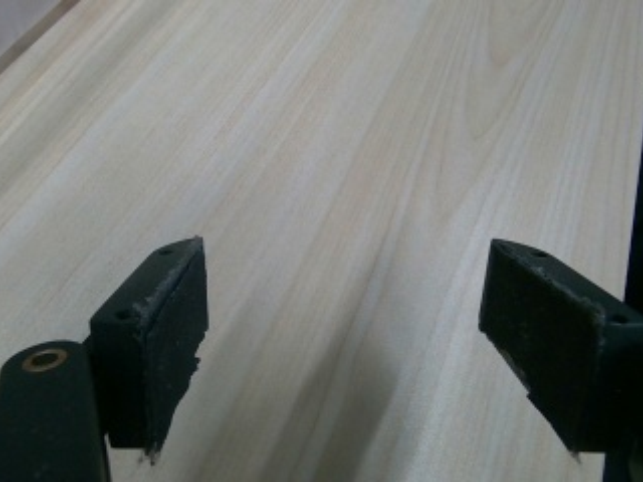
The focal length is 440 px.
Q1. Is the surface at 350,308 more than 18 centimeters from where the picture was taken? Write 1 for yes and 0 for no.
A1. 0

